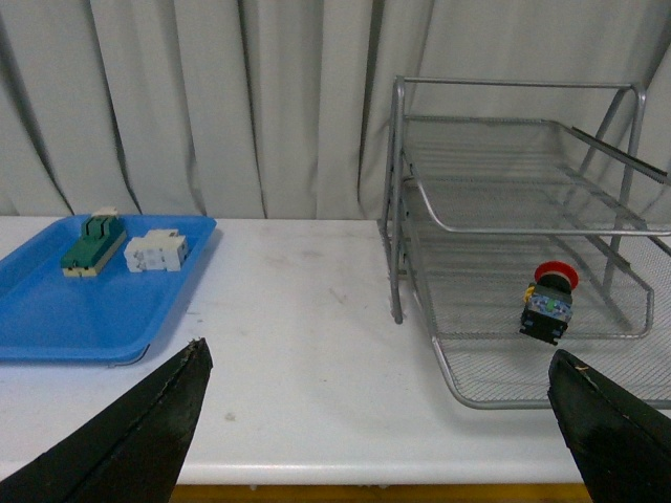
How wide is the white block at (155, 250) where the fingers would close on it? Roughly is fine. Close to 82 millimetres.
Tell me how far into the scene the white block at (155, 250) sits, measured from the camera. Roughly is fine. It's roughly 569 millimetres from the lens.
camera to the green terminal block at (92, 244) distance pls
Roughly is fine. Depth: 595 millimetres.
